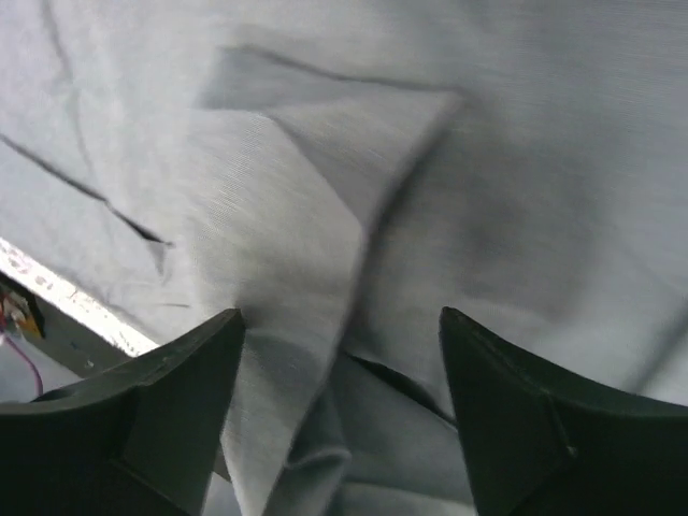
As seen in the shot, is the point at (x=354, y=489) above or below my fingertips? below
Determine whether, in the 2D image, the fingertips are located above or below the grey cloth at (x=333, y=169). below
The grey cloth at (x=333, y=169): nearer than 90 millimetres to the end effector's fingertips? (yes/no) yes
